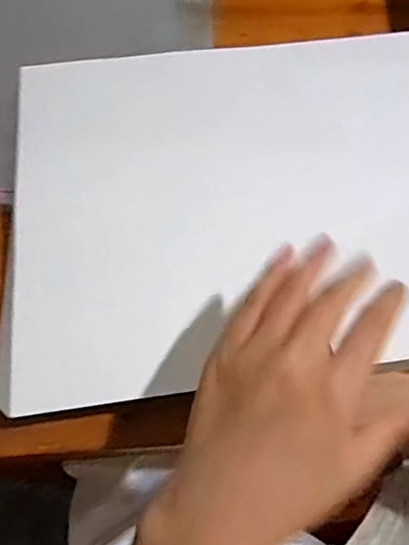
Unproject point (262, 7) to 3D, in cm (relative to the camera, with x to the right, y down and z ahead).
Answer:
(5.6, -25.3, 52.3)

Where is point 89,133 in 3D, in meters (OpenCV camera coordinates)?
(-0.086, -0.107, 0.438)

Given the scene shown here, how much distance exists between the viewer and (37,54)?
59.2 centimetres

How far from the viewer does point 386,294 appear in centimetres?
28.2

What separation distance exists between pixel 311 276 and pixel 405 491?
16.10 inches

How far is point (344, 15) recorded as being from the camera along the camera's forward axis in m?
0.527

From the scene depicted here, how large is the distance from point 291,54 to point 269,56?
0.019m

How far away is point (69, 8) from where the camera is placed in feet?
1.970

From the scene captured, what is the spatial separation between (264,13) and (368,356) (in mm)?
393

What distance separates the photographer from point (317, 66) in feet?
1.495

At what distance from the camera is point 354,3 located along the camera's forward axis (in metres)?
0.524

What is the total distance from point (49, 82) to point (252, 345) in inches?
11.17

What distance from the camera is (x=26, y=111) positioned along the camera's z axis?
42.9 cm

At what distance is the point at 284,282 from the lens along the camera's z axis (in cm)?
28.4

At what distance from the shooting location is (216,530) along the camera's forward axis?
24.4 centimetres

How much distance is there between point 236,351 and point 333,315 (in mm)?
48

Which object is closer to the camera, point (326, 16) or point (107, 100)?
point (107, 100)

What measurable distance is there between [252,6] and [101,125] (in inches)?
7.94

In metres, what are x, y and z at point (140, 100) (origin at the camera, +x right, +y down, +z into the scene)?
(-0.050, -0.138, 0.452)
